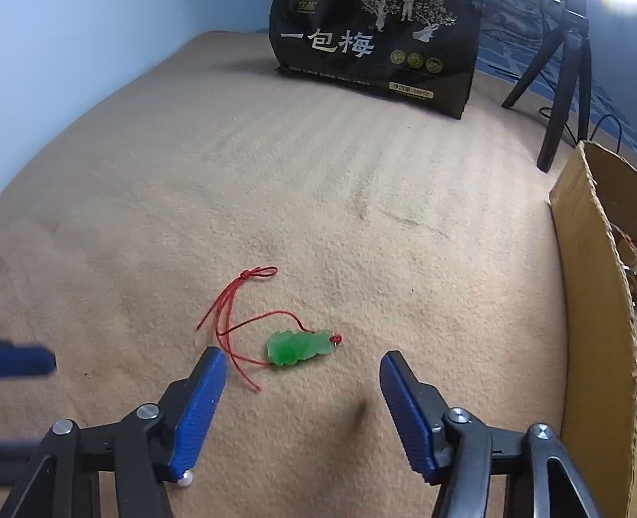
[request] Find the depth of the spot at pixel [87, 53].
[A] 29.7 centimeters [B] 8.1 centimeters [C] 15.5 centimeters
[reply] A
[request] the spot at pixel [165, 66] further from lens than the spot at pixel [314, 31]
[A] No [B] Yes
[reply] B
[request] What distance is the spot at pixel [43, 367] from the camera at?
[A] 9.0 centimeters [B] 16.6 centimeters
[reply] A
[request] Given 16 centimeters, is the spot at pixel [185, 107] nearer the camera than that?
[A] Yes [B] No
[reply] B
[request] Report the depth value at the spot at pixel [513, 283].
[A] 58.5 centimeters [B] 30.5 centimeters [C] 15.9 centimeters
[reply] C
